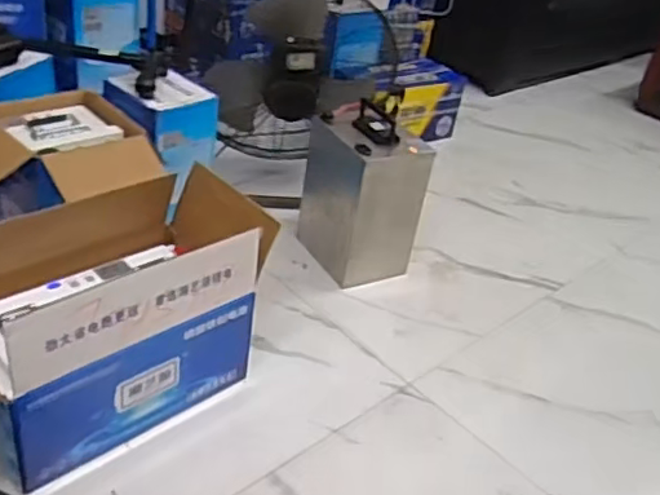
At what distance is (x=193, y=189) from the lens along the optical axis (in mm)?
1295

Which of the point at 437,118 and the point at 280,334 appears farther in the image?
the point at 437,118

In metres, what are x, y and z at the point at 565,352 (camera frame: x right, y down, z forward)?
(0.500, 0.222, 1.529)

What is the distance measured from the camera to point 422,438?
125.6 cm

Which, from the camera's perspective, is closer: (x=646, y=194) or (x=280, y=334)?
(x=280, y=334)

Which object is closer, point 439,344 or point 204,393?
point 204,393

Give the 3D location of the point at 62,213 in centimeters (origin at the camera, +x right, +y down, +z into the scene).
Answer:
(-42.9, -5.4, 116.4)

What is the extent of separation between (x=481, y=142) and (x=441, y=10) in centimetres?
58.4

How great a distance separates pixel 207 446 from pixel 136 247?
1.236 feet

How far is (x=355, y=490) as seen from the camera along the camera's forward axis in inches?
46.06

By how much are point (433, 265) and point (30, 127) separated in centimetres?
90.3

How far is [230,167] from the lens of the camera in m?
1.793

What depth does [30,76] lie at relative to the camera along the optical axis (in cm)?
149.5

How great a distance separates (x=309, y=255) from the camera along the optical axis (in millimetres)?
1631

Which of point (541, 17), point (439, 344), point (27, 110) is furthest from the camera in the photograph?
point (541, 17)

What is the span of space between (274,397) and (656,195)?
133.6 centimetres

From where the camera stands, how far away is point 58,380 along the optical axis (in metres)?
1.015

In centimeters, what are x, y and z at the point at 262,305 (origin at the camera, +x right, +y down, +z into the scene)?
(-13.4, 11.6, 144.3)

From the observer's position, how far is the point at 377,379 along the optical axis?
1.373 meters

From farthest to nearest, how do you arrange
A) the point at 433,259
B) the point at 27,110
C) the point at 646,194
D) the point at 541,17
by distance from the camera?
the point at 541,17 → the point at 646,194 → the point at 433,259 → the point at 27,110

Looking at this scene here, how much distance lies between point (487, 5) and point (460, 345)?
4.579ft

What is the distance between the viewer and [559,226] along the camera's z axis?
1.999m

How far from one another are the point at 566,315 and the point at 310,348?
24.10 inches
